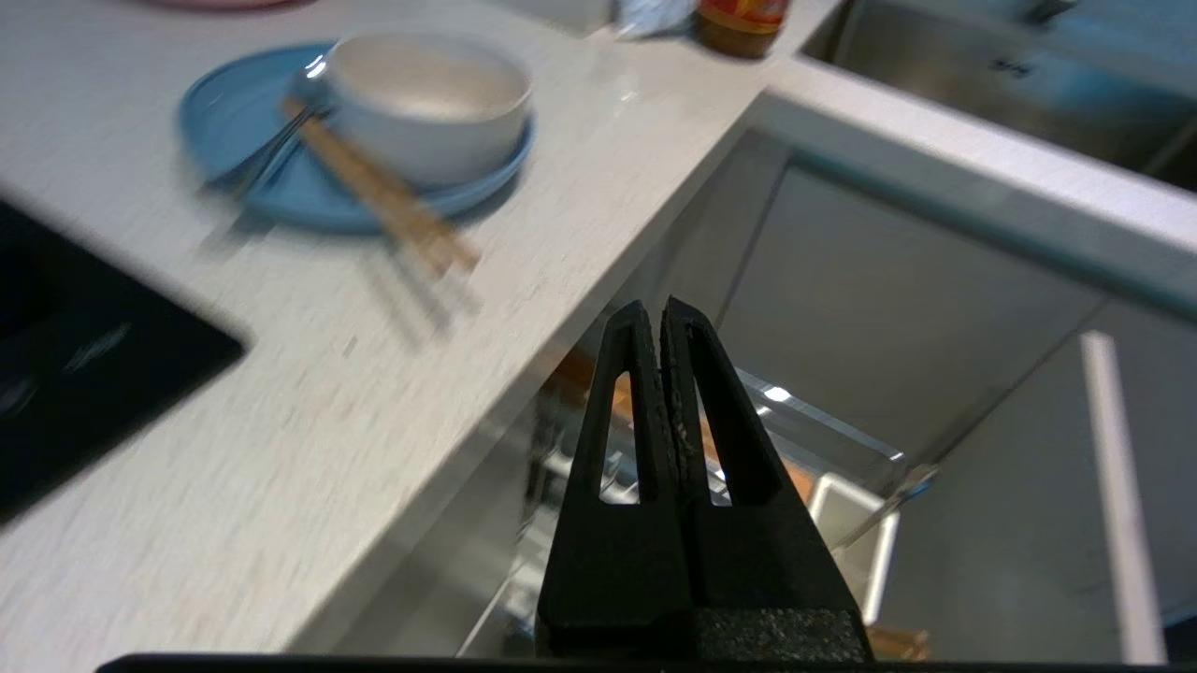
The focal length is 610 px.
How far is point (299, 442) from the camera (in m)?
0.24
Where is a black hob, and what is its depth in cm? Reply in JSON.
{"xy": [106, 351], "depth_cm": 25.2}
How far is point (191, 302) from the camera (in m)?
0.28
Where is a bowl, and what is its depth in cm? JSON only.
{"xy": [430, 90], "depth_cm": 39.7}
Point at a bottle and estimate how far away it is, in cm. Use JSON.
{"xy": [750, 34], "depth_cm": 57.5}
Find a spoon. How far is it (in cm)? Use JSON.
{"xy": [235, 180], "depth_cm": 32.0}
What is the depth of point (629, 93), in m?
0.50
